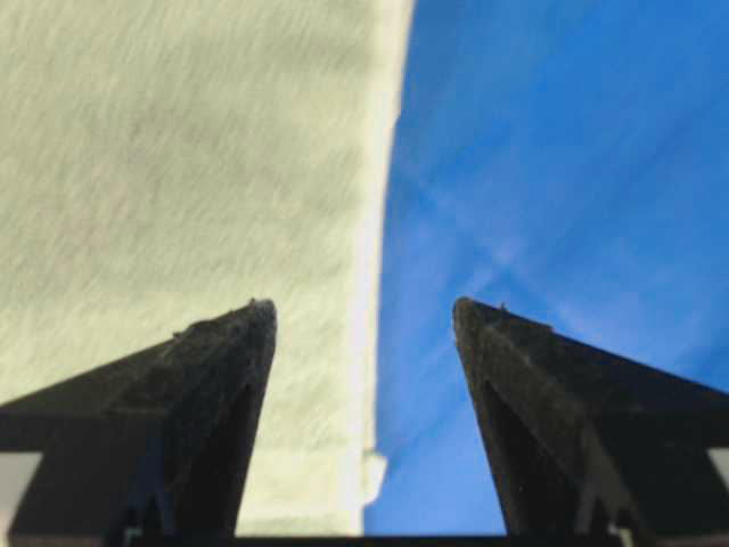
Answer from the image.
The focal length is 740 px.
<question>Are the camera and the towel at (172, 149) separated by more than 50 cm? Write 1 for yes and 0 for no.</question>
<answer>0</answer>
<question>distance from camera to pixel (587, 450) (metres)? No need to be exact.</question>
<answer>Roughly 0.09 m.</answer>
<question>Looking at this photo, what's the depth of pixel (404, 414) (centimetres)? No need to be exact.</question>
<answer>It's 28 cm away.</answer>
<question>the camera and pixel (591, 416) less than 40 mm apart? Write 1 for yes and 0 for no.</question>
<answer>0</answer>
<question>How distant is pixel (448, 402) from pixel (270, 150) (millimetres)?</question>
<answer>114 mm or so.</answer>
